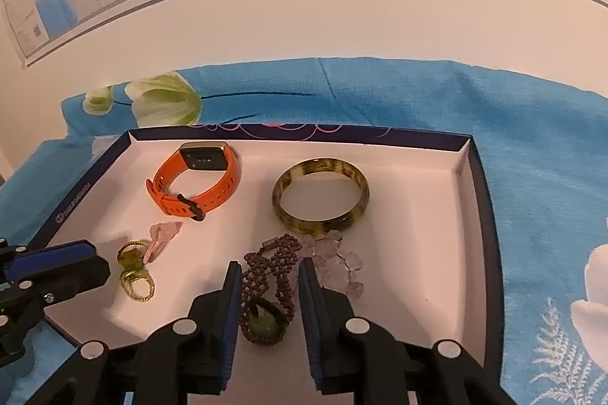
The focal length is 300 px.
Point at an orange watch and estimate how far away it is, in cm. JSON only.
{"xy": [212, 155], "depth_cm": 22.7}
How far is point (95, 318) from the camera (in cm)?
16.3
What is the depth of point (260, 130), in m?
0.224
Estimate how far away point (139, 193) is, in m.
0.243
